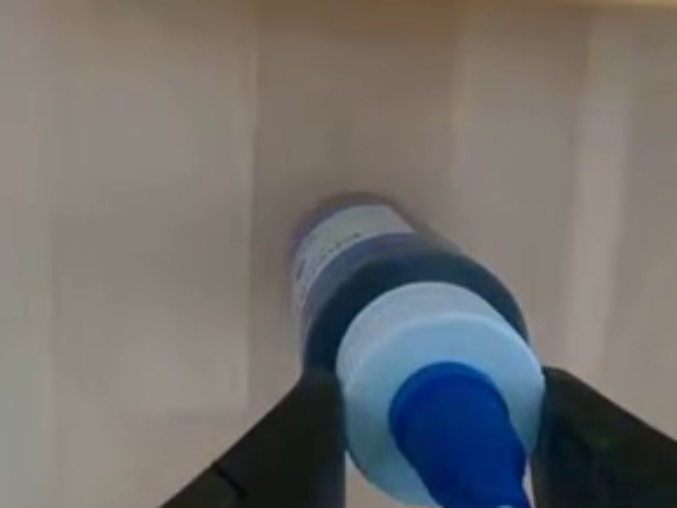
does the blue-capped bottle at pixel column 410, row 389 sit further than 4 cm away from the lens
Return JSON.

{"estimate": true}

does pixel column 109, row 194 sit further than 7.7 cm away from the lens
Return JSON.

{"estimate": true}

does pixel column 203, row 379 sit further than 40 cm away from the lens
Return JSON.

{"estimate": false}

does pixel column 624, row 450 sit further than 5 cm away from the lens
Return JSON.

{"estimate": true}

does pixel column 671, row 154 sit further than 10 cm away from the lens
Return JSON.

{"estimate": true}

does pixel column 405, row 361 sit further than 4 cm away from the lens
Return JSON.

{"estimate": true}

